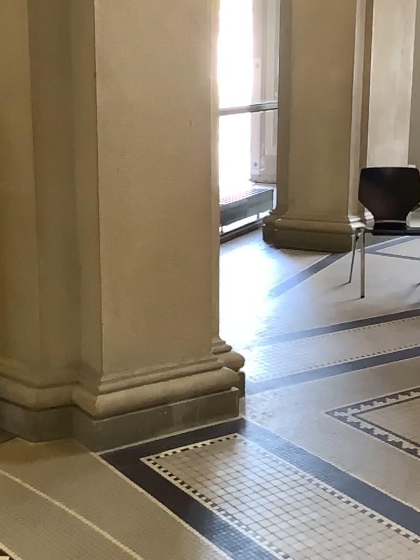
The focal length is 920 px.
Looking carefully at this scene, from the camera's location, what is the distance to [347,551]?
9.82ft

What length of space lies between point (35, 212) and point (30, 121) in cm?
37

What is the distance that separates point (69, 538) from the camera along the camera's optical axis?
304 centimetres

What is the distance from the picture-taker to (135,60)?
3.60 m

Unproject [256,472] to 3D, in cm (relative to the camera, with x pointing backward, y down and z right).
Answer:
(-355, 73, 18)

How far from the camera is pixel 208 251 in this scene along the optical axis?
157 inches

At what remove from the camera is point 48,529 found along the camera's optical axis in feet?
10.1

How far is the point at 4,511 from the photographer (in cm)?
320

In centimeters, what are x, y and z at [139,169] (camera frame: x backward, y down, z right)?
(-370, -45, -28)

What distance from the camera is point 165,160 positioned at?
12.3ft

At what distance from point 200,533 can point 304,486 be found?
537 millimetres

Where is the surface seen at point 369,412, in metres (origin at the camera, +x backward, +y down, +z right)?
(-4.18, 0.59, 0.71)

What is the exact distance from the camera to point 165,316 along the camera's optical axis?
3918mm

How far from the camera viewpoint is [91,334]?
12.4 feet
